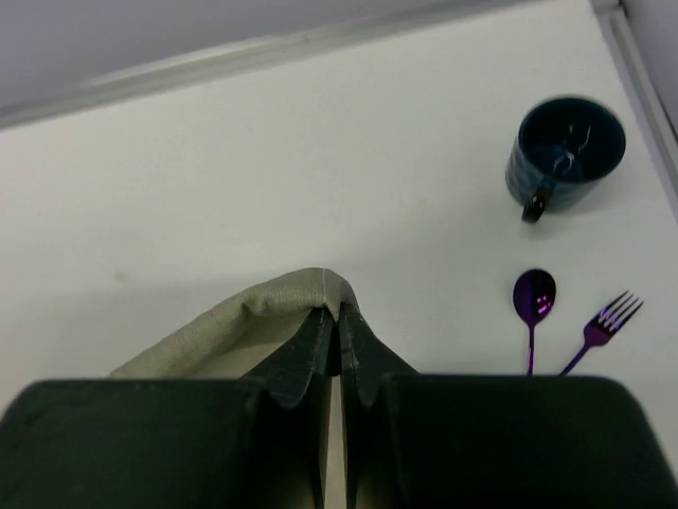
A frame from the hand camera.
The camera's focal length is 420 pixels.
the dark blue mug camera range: 422 millimeters
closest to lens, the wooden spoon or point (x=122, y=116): no wooden spoon in view
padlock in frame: no
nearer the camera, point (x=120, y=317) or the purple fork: the purple fork
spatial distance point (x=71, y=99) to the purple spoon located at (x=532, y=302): 667 millimeters
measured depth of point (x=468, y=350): 412 millimeters
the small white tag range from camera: can't see any small white tag
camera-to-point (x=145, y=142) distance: 551 millimeters
